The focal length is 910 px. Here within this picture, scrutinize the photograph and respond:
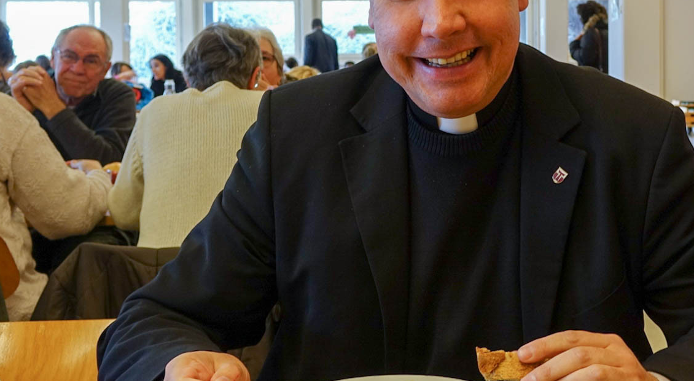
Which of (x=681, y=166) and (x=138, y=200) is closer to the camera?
(x=681, y=166)

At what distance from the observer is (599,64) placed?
892cm

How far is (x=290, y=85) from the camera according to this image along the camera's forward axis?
58.7 inches

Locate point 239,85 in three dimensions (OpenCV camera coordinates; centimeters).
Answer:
(-41, -40, 350)

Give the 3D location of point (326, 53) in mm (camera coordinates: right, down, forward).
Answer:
(-242, -1631, 10764)

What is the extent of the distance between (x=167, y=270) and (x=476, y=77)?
0.54m

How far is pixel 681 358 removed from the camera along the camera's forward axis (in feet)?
3.47

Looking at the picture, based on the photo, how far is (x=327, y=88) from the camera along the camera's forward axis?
147 centimetres

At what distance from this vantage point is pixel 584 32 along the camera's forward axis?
29.3 ft

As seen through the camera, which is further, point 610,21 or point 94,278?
point 610,21

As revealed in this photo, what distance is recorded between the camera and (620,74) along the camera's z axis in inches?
280

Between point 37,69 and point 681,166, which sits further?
point 37,69

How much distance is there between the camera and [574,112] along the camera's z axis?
133 centimetres

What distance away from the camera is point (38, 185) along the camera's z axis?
2883 millimetres

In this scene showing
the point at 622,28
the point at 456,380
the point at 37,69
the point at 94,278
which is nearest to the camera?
the point at 456,380

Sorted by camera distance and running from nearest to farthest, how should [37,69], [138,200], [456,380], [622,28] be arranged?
[456,380], [138,200], [37,69], [622,28]

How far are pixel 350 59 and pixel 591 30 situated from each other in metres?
7.71

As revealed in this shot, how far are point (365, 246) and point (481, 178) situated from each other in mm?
200

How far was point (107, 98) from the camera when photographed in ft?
16.1

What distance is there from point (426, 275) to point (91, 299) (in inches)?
51.3

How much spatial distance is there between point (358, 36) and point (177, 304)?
16.6 metres

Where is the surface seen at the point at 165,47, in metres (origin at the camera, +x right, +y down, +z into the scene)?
(-3.52, -2.80, 17.87)

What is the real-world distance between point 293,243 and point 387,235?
148mm
